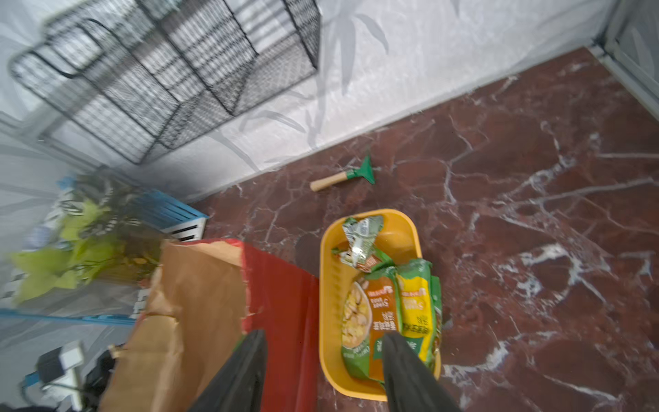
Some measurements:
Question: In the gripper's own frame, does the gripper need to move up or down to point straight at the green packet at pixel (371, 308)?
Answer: down

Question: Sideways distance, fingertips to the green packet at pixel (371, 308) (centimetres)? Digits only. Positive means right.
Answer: 7.4

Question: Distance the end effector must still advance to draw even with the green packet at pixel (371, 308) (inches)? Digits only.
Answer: 7.5

